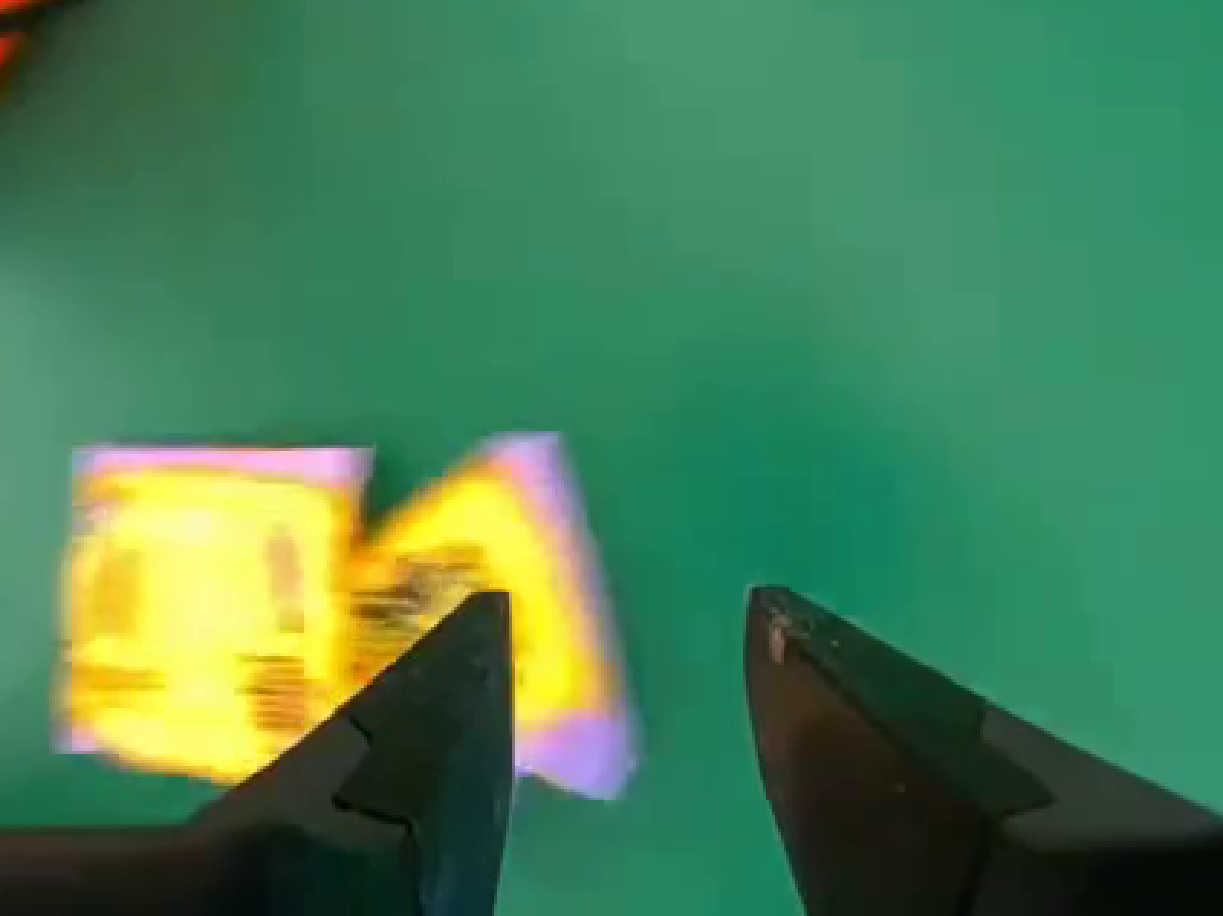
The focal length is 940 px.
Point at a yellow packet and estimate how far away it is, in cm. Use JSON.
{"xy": [203, 619], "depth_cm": 21.6}
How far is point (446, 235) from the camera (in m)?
0.20
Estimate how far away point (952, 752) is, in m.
0.07
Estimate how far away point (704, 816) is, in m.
0.20
